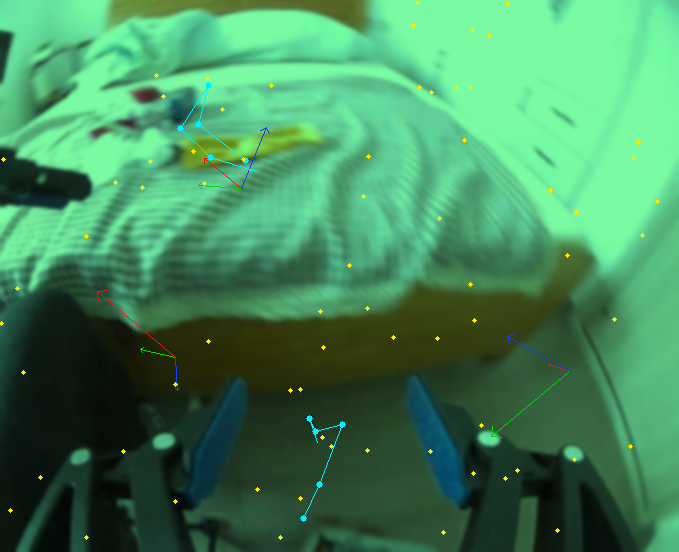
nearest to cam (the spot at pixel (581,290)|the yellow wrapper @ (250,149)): The yellow wrapper @ (250,149).
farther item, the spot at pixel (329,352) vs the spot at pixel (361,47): The spot at pixel (361,47).
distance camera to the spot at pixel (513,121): 1128 millimetres.
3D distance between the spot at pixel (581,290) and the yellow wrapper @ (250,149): 1158 millimetres.
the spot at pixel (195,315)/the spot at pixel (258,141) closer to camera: The spot at pixel (195,315).
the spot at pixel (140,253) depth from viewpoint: 278 millimetres.
